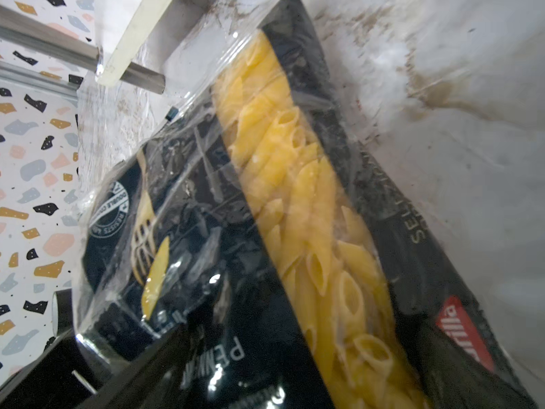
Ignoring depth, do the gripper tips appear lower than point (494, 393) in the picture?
no
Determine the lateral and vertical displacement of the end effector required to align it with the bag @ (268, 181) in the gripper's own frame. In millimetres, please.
13 millimetres to the left; 52 millimetres up
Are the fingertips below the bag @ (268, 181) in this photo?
yes
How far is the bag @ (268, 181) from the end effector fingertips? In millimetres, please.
60 millimetres
